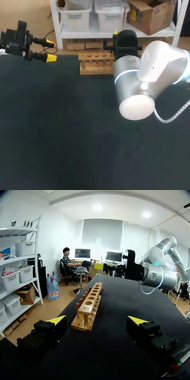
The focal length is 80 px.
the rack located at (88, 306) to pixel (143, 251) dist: 3.02 m
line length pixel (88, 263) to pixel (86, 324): 1.81 m
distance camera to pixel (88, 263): 1.93 m
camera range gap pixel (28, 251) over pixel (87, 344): 0.75 m
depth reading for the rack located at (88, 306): 0.23 m
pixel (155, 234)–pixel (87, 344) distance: 3.53 m
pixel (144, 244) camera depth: 2.29 m
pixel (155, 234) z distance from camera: 2.03 m
